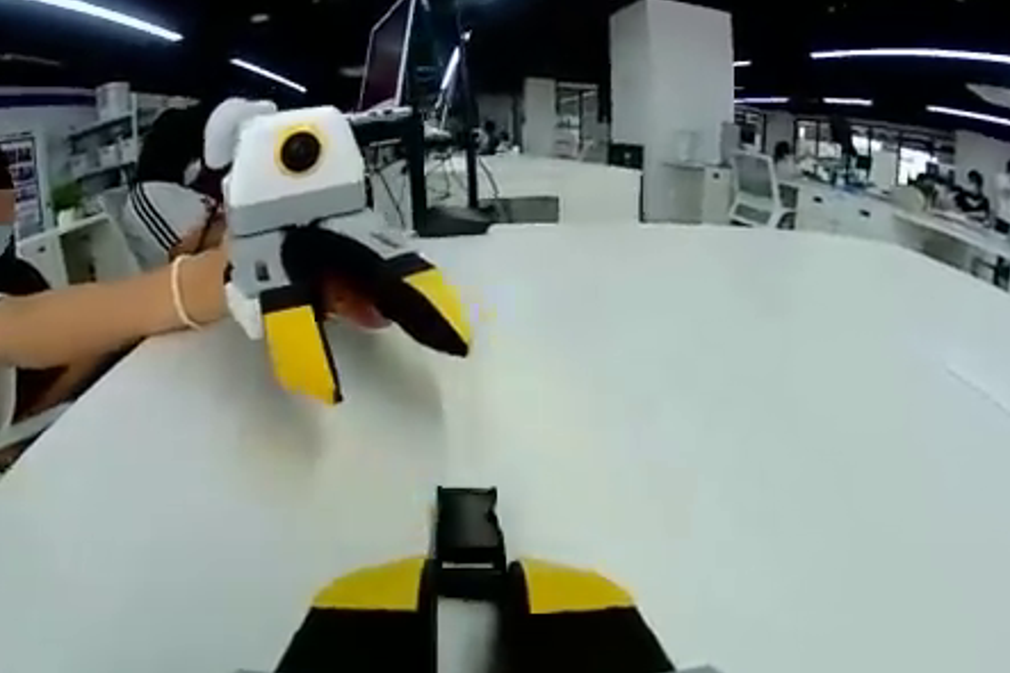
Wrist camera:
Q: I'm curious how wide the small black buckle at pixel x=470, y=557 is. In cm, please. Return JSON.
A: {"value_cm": 2.0}
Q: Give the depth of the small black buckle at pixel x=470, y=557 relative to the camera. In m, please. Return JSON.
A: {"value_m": 0.132}
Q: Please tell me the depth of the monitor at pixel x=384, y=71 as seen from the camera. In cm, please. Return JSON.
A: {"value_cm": 82.0}
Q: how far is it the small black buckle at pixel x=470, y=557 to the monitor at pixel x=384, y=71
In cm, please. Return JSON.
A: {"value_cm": 94.3}
